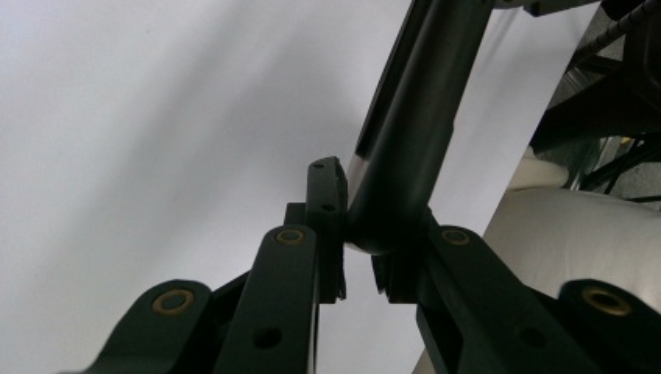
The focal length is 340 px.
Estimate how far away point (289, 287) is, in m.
0.06
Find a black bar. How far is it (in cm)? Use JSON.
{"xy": [393, 192], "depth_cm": 7.5}
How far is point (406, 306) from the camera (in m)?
0.24
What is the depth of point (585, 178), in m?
1.23
